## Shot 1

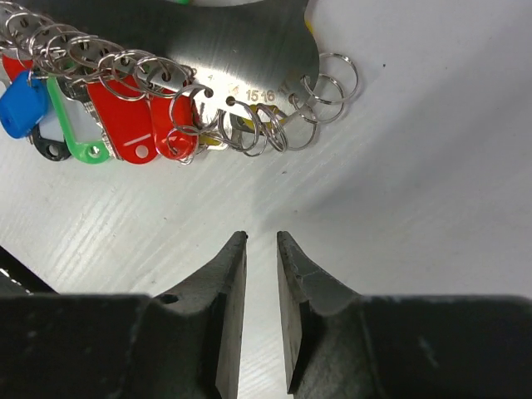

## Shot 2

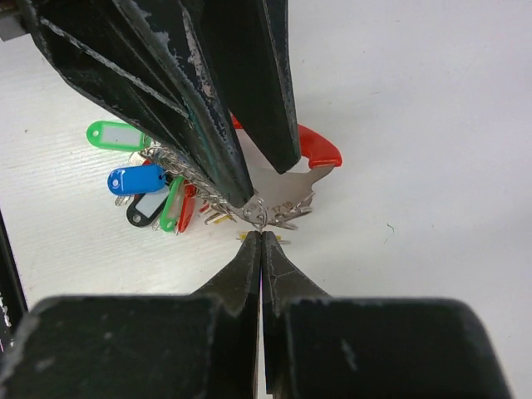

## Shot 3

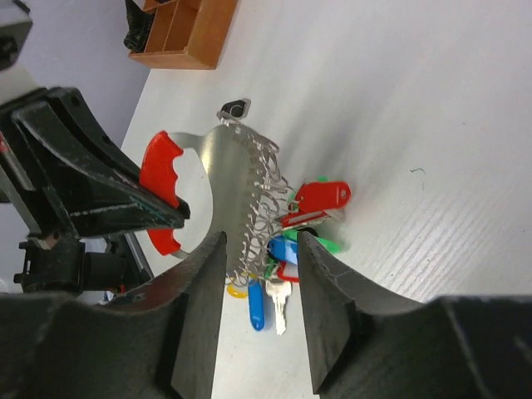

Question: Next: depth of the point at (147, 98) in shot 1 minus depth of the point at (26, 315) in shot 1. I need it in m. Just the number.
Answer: 0.118

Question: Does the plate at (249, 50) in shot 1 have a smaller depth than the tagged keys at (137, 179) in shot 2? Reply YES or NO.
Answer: YES.

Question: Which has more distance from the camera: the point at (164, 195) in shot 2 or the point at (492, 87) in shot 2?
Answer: point at (492, 87) in shot 2

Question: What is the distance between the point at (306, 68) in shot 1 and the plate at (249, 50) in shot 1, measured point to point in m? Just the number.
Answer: 0.025

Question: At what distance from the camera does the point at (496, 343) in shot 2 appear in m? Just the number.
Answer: 0.299

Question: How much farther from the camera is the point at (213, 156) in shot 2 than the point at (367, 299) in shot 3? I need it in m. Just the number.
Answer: 0.023

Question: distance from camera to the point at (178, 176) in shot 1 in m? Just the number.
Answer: 0.167

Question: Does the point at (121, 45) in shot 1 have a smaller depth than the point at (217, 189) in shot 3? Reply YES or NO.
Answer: YES.

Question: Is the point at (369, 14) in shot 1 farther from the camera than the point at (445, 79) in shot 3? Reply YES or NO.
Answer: NO.

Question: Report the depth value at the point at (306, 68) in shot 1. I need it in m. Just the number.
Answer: 0.131

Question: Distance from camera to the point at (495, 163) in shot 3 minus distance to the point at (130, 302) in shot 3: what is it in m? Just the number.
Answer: 0.126

